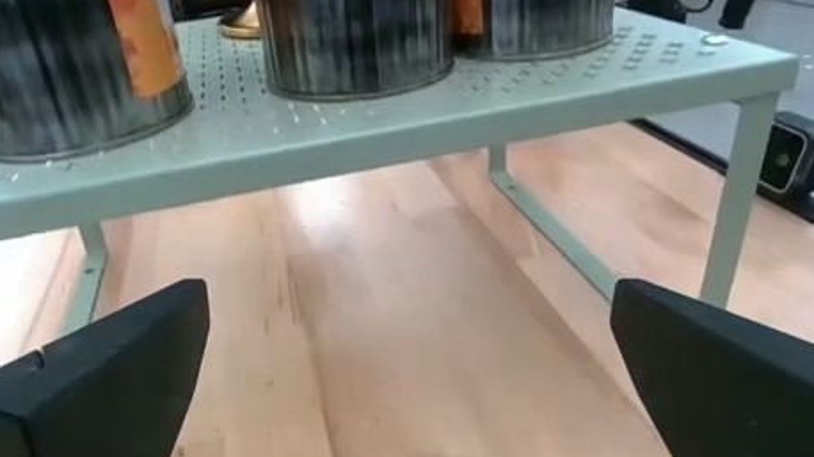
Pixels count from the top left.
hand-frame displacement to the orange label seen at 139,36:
8.2 centimetres left / 4.5 centimetres up / 9.5 centimetres forward
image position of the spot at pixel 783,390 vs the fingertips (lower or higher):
lower
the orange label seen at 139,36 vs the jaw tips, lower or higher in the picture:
higher
